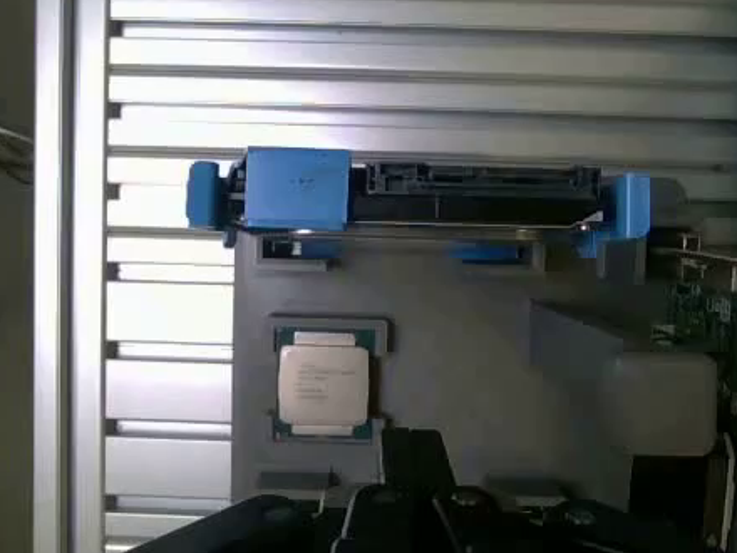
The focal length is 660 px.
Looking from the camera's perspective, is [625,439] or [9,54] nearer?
[625,439]

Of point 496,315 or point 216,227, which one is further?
point 496,315

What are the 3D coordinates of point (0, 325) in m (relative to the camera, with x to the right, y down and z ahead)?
(-0.647, 0.087, 1.139)

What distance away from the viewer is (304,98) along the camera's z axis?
32.1 cm

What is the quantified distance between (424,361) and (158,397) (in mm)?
135

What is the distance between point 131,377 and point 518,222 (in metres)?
0.233

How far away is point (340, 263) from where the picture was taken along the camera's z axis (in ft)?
1.047

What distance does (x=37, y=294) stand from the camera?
0.325 meters

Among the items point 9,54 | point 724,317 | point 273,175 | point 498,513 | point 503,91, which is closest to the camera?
point 498,513

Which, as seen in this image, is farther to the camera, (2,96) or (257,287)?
(2,96)

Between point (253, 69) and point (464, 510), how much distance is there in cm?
26.3

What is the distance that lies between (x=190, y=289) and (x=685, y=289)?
0.229 metres

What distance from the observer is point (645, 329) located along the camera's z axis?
313mm

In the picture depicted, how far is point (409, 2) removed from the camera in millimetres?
317

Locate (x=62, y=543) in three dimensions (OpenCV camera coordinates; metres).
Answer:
(-0.157, 0.137, 0.334)

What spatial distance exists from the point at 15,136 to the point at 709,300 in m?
1.122

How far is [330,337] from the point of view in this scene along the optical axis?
31.1 centimetres

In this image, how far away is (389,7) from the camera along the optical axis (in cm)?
31.8

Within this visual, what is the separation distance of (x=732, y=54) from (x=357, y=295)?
21.6 centimetres

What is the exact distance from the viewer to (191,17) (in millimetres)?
319

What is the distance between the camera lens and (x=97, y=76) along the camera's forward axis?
1.048 ft

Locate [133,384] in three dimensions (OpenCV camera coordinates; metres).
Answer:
(-0.119, 0.054, 0.330)

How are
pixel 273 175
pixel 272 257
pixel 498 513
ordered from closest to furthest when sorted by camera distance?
pixel 498 513 < pixel 273 175 < pixel 272 257
